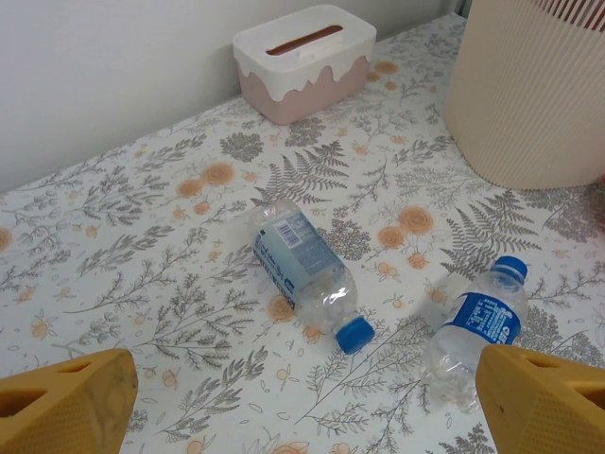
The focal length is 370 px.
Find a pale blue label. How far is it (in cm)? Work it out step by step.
Location: (290, 250)
Edge pixels: (269, 273), (317, 234)
Apparent size = sqrt((317 - 269)^2 + (273 - 234)^2) = 62 px
True size: about 5.9 cm
Distance = focal length * true size / apparent size = 370 * 5.9 / 62 = 35.2 cm
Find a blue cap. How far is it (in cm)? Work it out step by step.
Location: (354, 335)
Edge pixels: (341, 346), (369, 324)
Apparent size = sqrt((369 - 341)^2 + (346 - 324)^2) = 36 px
True size: about 3.1 cm
Distance = focal length * true size / apparent size = 370 * 3.1 / 36 = 31.9 cm
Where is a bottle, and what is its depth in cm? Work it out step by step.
Location: (309, 274)
Edge pixels: (264, 206), (360, 348)
Apparent size = sqrt((360 - 264)^2 + (348 - 206)^2) = 171 px
True size: about 16.7 cm
Distance = focal length * true size / apparent size = 370 * 16.7 / 171 = 36.1 cm
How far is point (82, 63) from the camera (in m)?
0.458
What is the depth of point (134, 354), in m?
0.342
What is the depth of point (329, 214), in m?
0.442
